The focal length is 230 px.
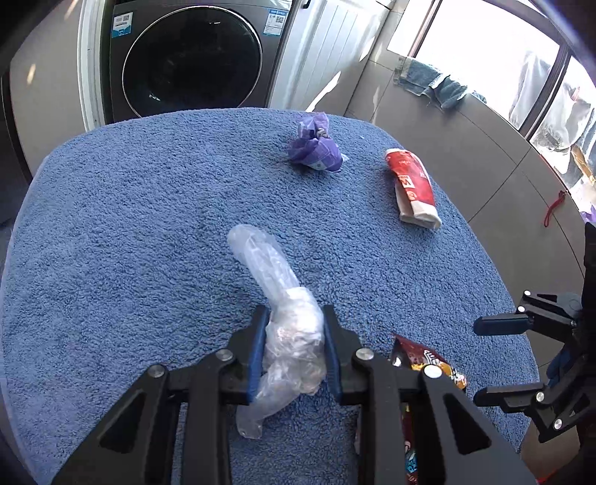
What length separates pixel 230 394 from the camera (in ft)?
0.210

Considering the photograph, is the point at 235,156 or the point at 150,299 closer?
the point at 150,299

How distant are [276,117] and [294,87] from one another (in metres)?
0.676

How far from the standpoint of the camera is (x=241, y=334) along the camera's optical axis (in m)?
0.094

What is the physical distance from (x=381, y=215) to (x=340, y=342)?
0.559ft

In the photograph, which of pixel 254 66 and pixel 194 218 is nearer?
pixel 194 218

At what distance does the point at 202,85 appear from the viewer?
576 mm

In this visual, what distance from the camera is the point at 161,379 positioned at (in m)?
0.060

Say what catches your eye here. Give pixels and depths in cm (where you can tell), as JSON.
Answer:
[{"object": "crumpled clear plastic bag", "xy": [268, 269]}, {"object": "blue towel", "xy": [436, 82], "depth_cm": 49.2}, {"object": "washing machine", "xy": [190, 56]}, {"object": "blue fluffy cloth", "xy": [130, 224], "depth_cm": 14.2}]

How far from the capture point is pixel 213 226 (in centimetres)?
15.9

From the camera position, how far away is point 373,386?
6.2 cm

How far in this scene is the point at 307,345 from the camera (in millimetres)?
93

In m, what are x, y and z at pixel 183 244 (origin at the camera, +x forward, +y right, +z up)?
(0.146, -0.078, 0.005)

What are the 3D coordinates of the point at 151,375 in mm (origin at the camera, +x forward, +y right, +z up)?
(61, -51, -44)

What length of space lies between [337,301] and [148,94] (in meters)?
0.828

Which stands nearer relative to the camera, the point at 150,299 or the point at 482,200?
the point at 150,299

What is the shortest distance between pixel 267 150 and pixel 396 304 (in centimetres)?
19.9

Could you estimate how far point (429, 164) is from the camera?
0.677 m
